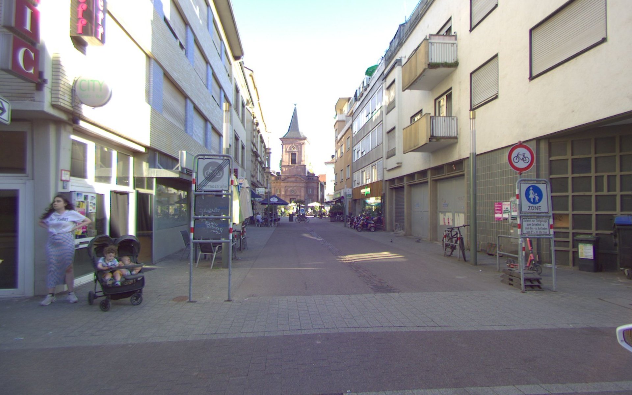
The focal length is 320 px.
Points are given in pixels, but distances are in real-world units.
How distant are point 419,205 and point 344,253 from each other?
29.9ft

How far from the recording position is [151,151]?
964cm

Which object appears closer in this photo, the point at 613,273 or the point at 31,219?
the point at 31,219

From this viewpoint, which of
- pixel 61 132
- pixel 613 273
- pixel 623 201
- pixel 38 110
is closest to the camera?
pixel 38 110

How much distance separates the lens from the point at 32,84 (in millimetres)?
5228

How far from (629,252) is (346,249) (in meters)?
8.10

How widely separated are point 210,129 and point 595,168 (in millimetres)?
16301

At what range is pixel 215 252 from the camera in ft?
36.5

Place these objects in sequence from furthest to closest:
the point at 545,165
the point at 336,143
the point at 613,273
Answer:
1. the point at 336,143
2. the point at 545,165
3. the point at 613,273

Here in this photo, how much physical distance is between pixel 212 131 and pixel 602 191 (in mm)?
16836

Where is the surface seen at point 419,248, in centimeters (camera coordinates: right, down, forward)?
(410, 189, 1312)

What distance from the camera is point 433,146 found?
619 inches

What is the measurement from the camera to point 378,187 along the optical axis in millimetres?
25365

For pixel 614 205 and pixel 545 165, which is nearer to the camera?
pixel 614 205

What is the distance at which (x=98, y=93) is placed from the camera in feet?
19.2

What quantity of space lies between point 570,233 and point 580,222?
38 centimetres

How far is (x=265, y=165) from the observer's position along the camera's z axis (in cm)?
6138

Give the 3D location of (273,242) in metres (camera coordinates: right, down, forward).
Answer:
(-2.02, 1.86, 14.56)

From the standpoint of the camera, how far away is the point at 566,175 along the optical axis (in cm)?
924

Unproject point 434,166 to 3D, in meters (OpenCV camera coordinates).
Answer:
(6.06, -1.68, 16.92)

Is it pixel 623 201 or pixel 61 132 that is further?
pixel 623 201

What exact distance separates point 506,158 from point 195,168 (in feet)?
21.0

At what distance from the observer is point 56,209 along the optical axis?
17.9 ft
